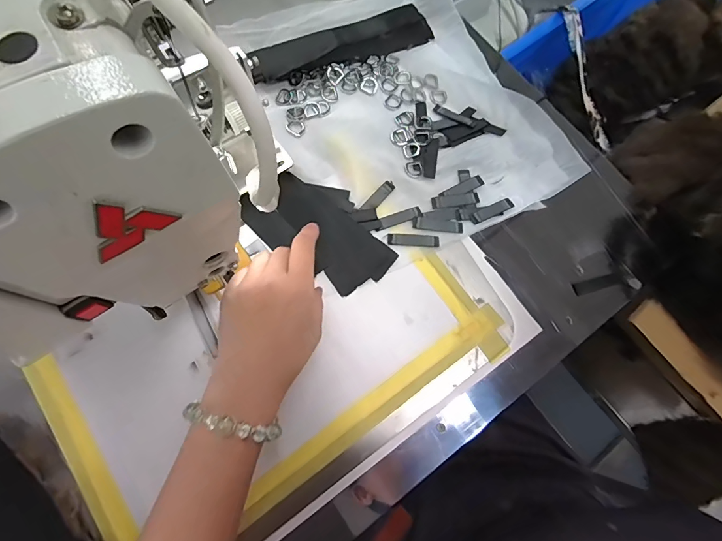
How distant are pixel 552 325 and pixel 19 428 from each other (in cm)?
47.3

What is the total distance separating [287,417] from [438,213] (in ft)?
0.788

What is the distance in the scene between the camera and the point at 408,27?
0.449m

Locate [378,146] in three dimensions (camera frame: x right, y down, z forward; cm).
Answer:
(1.9, -13.3, 40.7)

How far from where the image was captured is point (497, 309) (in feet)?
1.225

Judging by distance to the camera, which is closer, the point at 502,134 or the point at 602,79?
the point at 502,134

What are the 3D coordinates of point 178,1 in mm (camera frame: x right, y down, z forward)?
(-61, -89, 123)

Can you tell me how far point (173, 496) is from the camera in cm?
23.5

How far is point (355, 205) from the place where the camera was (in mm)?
387

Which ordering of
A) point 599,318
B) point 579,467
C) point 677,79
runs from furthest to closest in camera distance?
point 677,79, point 579,467, point 599,318

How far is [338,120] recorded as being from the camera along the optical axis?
41.3 centimetres

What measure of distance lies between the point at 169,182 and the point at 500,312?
0.313 m

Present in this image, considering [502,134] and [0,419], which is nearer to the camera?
[0,419]

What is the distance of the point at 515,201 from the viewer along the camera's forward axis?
407mm

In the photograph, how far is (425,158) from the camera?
1.335 feet

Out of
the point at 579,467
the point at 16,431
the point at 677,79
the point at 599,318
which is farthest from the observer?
the point at 677,79

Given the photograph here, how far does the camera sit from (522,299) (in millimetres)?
382

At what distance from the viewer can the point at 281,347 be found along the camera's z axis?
0.261 meters

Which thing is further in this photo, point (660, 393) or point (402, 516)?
point (660, 393)

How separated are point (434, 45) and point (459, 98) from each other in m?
0.077

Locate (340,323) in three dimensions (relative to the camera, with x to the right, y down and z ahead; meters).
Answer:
(-0.020, 0.049, 0.361)

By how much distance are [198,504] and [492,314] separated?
0.279 meters

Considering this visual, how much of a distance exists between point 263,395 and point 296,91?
0.326m
